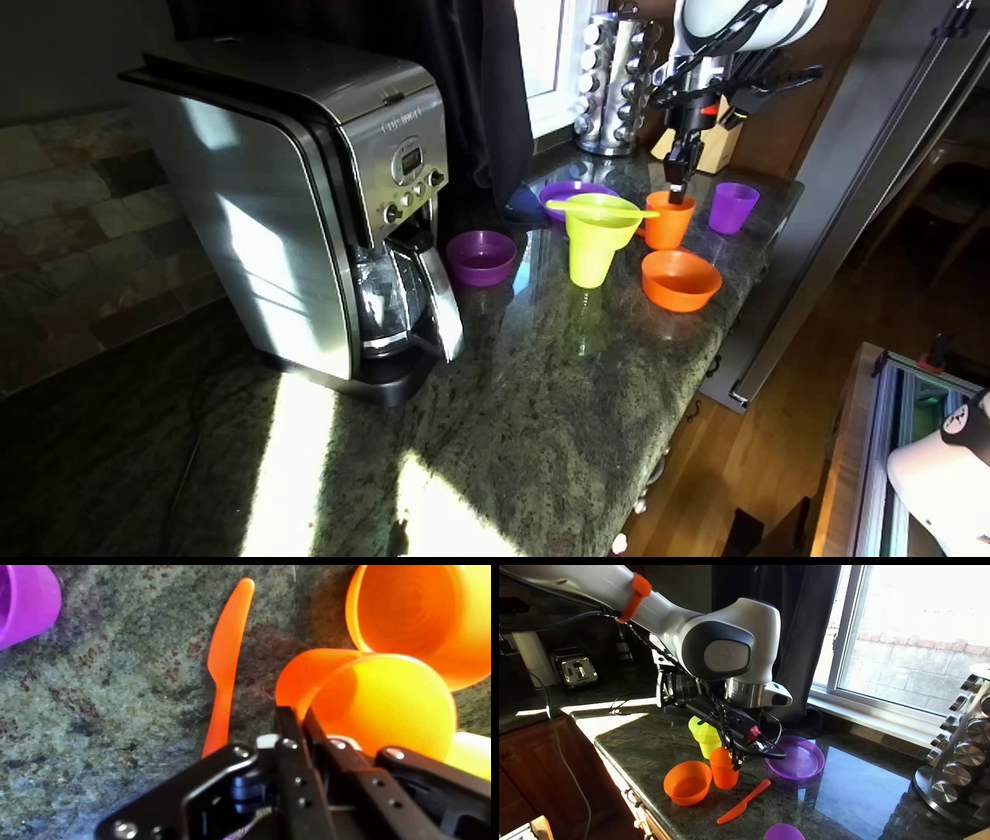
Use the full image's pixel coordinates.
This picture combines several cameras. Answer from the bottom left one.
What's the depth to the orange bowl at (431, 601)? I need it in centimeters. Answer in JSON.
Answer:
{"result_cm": 27.0}
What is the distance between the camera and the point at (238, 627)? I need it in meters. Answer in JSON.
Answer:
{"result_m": 0.258}
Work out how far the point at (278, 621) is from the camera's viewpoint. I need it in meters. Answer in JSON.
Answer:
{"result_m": 0.263}
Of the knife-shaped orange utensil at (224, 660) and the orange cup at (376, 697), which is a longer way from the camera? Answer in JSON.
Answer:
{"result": "knife-shaped orange utensil"}
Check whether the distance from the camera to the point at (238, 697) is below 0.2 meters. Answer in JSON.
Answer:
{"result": false}
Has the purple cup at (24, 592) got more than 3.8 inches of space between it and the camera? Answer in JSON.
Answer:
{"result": true}
